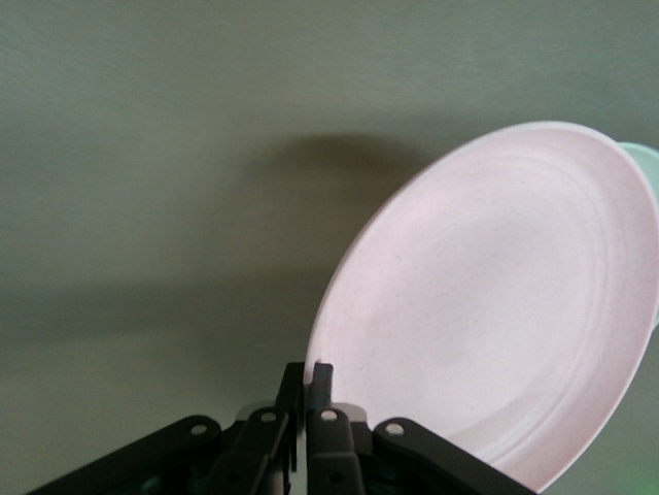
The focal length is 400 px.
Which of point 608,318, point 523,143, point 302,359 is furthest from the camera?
point 302,359

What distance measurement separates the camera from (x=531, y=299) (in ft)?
0.699

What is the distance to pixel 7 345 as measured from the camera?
0.219m

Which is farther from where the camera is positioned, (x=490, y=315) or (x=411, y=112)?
(x=411, y=112)

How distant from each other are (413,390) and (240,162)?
0.153 meters

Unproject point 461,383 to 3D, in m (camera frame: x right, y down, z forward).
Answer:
(0.071, 0.072, 0.217)

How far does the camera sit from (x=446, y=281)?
196mm

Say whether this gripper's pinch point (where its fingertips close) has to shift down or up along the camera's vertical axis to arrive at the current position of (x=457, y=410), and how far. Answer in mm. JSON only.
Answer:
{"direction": "down", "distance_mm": 27}

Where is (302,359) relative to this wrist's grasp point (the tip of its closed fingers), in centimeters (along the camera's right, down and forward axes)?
(-1.0, 1.0, 10.4)

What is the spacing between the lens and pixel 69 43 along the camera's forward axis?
0.599 feet

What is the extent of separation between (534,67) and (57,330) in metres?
0.320

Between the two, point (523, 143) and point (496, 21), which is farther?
point (496, 21)

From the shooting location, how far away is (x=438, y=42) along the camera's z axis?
223 millimetres

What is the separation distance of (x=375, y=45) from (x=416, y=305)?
14.1 centimetres

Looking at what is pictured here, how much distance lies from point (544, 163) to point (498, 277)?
2.34 inches

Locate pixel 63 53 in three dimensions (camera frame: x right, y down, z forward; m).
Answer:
(-0.125, -0.092, 0.183)

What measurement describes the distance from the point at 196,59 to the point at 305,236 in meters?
0.110

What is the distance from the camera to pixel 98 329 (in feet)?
0.749

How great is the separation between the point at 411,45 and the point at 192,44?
0.116 metres

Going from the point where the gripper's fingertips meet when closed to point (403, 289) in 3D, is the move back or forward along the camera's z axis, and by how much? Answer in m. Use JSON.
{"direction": "forward", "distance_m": 0.026}

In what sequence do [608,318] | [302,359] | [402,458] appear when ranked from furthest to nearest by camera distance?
[302,359], [608,318], [402,458]

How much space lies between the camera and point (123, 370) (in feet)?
0.787

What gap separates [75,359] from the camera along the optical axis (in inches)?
9.08

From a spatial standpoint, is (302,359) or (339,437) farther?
(302,359)

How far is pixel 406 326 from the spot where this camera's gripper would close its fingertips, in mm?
62

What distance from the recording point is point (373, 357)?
0.633 feet

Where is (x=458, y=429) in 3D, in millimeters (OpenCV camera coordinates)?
(71, 101, 225)
